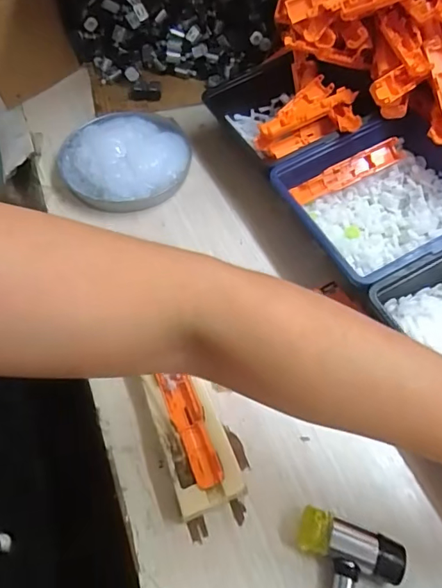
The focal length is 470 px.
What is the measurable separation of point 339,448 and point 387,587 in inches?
3.14

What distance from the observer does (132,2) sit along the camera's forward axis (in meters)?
0.55

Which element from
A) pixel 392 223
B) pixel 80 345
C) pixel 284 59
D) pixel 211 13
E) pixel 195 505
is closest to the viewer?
pixel 80 345

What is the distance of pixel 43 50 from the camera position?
0.59 m

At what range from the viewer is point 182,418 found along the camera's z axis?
1.191ft

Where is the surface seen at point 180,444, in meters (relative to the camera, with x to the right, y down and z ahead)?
(-0.029, 0.100, 0.351)

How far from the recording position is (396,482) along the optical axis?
1.189 feet

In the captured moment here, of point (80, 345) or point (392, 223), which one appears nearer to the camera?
point (80, 345)

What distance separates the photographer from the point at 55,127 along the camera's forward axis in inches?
21.21

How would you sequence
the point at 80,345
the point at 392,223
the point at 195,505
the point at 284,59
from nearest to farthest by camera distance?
the point at 80,345 → the point at 195,505 → the point at 392,223 → the point at 284,59

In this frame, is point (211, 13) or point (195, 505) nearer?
point (195, 505)

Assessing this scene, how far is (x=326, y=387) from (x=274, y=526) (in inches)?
6.69

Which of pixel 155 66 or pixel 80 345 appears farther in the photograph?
pixel 155 66

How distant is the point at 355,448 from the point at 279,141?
0.28 metres

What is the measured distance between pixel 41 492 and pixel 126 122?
1.256 feet

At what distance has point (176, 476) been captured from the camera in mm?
342

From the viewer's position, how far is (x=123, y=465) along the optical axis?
36.4 centimetres

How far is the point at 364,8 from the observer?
416 millimetres

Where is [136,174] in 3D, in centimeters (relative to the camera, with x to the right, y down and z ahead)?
(-9.0, -12.8, 47.5)

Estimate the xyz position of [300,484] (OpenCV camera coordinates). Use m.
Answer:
(0.055, 0.129, 0.363)

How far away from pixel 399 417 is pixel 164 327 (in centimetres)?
11.6

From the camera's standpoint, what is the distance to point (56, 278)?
0.18 metres

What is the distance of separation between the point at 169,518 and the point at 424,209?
33.1 cm
